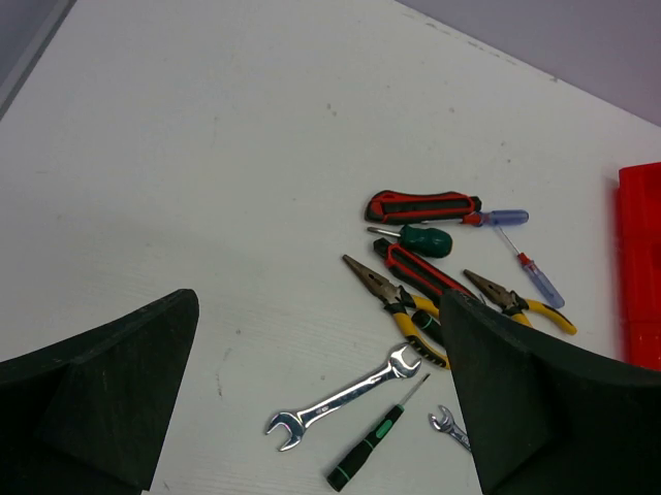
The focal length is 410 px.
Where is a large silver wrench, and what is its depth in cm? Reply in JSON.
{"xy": [346, 400], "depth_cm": 38.7}
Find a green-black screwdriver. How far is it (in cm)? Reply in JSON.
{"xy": [360, 455], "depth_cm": 36.7}
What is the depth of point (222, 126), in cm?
43.8
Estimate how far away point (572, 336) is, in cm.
50.0
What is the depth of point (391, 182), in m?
0.49
